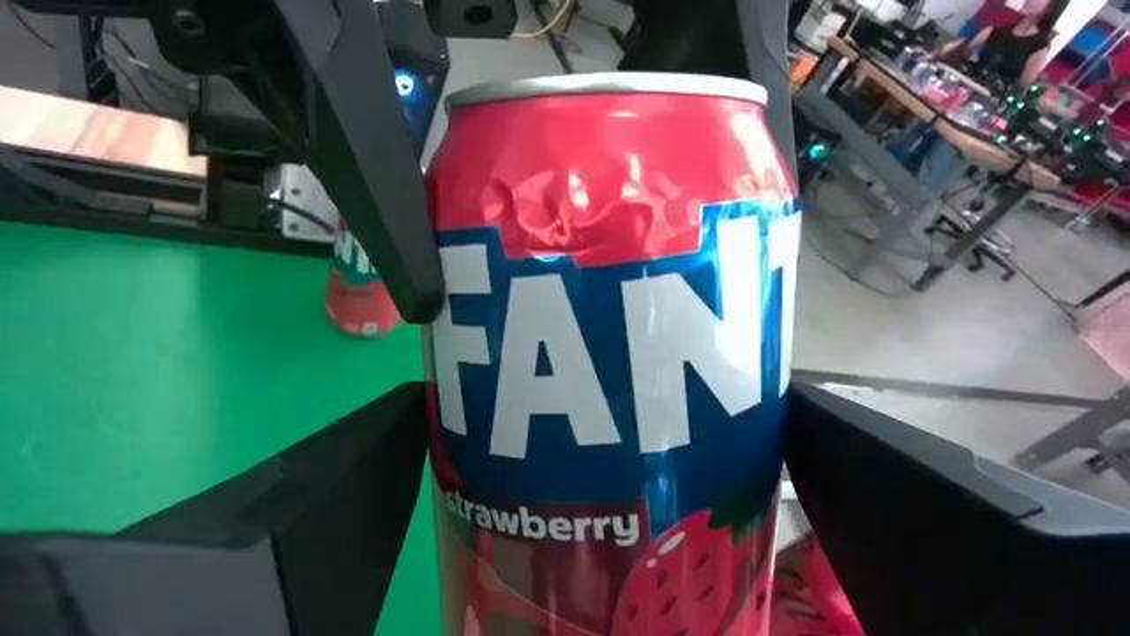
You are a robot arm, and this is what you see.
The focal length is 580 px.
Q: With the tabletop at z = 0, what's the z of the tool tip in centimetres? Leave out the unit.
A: 30.1
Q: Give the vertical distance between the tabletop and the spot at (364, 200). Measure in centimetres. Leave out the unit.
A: 32.9
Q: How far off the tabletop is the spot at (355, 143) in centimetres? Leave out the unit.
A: 33.6
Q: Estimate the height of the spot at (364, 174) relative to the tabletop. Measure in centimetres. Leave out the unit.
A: 33.3
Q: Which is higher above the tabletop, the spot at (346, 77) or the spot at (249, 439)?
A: spot at (346, 77)
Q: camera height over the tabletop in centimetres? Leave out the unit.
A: 38.0
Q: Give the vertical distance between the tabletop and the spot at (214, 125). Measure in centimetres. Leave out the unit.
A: 11.1
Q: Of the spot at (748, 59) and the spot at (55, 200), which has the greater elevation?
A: spot at (748, 59)
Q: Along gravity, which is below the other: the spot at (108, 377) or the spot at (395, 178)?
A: spot at (108, 377)
